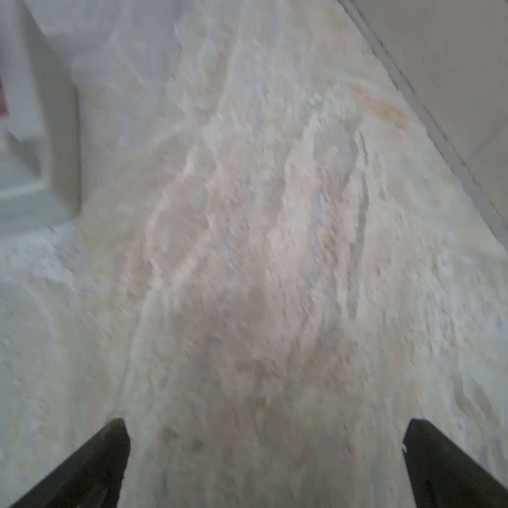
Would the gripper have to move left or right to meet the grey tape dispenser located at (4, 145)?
I'd say left.
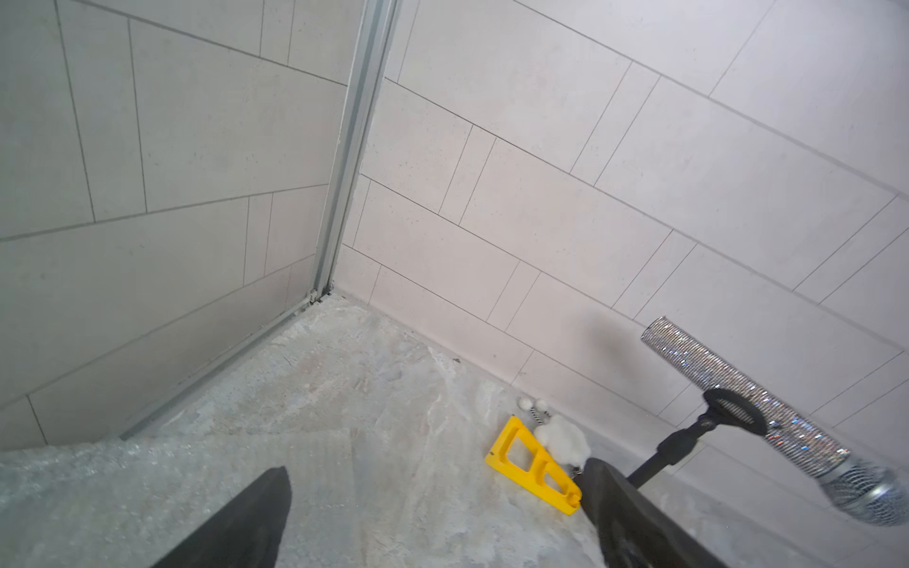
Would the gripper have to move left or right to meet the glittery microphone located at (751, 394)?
I'd say right.
